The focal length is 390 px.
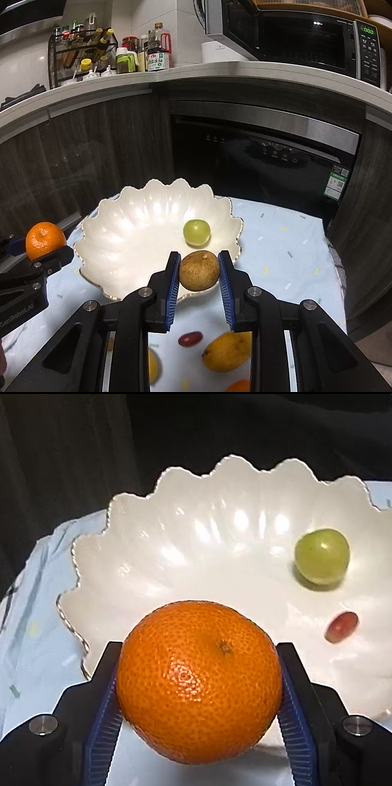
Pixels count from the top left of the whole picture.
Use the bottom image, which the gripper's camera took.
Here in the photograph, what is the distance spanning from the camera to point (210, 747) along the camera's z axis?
0.088 m

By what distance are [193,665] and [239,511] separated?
294mm

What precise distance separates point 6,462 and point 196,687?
479 mm

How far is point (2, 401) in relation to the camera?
410mm

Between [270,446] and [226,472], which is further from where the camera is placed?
[270,446]

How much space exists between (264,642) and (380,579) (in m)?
0.246

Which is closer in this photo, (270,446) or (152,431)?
(270,446)

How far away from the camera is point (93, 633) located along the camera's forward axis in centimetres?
26.0

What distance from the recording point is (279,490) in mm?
363

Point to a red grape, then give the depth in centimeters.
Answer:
[341,627], 28.2 centimeters

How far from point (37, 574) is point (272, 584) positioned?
22.1cm

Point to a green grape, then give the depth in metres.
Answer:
[322, 556], 0.298 metres

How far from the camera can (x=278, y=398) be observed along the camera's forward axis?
0.493 meters

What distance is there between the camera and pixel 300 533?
361 mm

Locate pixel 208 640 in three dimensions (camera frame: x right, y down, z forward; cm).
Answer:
(0.3, 1.3, 9.6)

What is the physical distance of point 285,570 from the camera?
0.344 m

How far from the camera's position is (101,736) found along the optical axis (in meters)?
0.082

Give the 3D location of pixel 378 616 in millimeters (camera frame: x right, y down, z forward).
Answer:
(147, 23, 290)

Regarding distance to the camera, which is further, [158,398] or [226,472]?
[158,398]

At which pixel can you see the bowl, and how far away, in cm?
(141, 559), 33.2 cm
